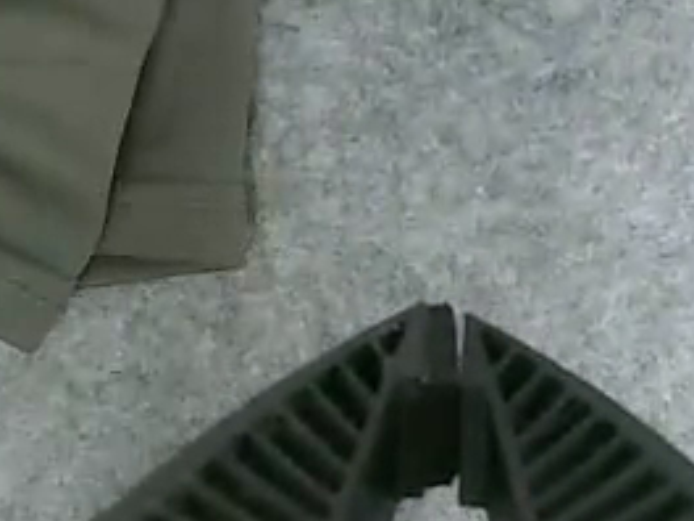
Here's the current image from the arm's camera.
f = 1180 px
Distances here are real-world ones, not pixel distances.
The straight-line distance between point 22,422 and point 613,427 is twenty centimetres.
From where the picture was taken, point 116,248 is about twenty-eight centimetres away.
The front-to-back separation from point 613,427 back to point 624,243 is seventeen centimetres.
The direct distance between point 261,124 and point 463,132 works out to five centimetres.
